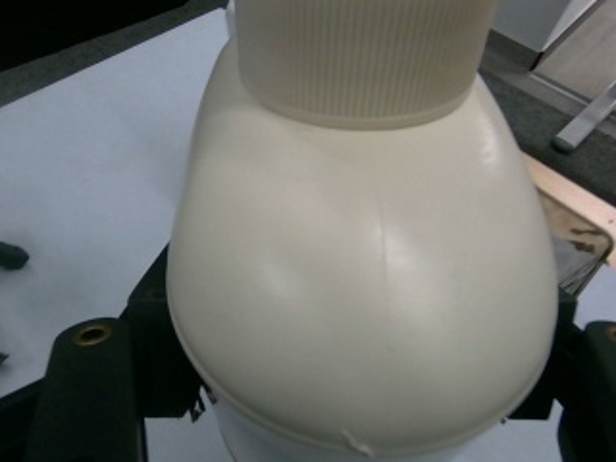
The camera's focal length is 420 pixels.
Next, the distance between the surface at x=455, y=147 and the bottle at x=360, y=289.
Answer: roughly 0.028 metres
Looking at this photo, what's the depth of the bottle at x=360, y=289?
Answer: roughly 0.056 metres
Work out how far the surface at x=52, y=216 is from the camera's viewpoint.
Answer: roughly 0.370 metres
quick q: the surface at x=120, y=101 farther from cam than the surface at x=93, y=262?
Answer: yes
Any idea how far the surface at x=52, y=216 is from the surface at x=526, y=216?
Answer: roughly 0.403 metres
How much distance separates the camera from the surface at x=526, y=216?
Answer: roughly 0.068 metres
